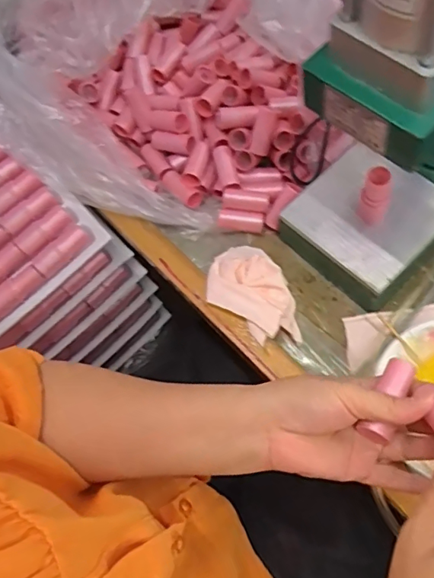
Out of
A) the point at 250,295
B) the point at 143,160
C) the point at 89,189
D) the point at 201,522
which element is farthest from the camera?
the point at 143,160

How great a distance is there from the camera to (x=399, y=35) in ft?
0.87

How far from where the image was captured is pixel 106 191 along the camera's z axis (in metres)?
0.52

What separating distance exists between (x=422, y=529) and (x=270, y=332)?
22.5 cm

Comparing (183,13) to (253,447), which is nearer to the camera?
(253,447)

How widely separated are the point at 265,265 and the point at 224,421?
199 millimetres

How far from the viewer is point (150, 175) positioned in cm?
57.7

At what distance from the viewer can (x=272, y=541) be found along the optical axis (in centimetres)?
50.3

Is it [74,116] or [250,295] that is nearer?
[250,295]

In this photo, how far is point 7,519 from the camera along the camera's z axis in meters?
0.24

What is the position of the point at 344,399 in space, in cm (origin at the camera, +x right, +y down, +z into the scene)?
(8.1, 7.0, 31.5)

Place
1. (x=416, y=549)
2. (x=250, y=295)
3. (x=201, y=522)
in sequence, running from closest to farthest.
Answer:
(x=416, y=549) → (x=201, y=522) → (x=250, y=295)

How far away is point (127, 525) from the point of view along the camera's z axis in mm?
291

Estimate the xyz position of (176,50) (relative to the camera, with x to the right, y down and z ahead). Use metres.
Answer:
(-0.045, -0.271, 0.587)

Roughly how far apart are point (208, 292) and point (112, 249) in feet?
0.45

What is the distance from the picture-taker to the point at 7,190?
538mm

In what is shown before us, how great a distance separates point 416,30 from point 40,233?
38.5 cm

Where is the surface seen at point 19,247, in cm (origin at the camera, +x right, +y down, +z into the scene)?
(-19.1, -4.1, 51.3)

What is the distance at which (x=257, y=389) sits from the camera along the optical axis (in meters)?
0.34

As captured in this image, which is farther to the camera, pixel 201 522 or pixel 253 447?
pixel 201 522

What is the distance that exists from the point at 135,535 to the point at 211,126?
15.88 inches

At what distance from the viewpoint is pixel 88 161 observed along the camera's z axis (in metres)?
0.54
